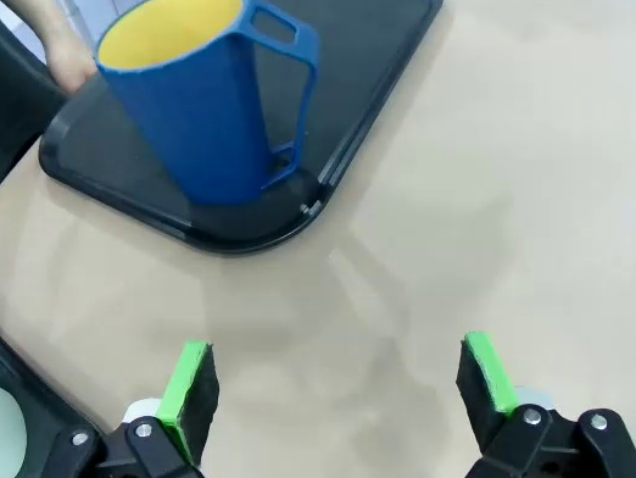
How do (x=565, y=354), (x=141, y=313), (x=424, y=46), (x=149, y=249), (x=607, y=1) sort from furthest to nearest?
1. (x=607, y=1)
2. (x=424, y=46)
3. (x=149, y=249)
4. (x=141, y=313)
5. (x=565, y=354)

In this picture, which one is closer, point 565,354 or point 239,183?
point 565,354

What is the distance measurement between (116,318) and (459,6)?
390 millimetres

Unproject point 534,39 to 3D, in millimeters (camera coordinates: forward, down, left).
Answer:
(332, -177, -191)

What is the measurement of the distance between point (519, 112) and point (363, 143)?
0.12 m

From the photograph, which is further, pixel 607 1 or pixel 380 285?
pixel 607 1

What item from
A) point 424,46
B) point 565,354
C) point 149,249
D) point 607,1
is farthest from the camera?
point 607,1

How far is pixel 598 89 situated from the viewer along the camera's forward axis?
0.969 ft

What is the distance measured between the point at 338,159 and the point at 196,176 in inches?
3.54

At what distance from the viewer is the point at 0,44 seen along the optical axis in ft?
1.03

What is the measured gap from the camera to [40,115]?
14.72 inches

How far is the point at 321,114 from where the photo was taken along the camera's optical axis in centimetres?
30.2

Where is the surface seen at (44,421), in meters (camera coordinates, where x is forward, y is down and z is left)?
(0.212, 0.109, 0.163)

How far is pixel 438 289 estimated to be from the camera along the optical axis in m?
0.23

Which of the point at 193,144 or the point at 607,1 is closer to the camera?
the point at 193,144

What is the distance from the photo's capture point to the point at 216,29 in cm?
21.6

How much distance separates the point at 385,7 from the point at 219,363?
13.04 inches

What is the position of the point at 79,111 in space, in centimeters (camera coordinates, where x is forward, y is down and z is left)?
(34.3, -11.1, 21.3)

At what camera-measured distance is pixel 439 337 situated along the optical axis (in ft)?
0.72

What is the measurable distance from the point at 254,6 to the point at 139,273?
16.9 centimetres

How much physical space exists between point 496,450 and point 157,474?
0.07 m

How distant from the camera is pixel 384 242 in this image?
250 millimetres

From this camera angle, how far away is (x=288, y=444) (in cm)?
20.1
